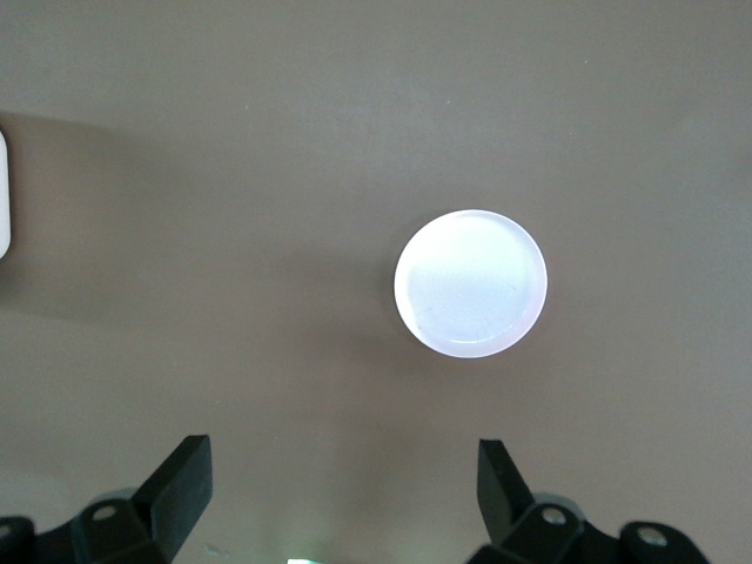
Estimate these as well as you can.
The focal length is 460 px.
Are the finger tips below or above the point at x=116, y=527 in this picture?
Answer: above
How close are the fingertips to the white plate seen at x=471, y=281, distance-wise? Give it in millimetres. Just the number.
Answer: 433
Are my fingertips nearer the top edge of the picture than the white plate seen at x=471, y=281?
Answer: no
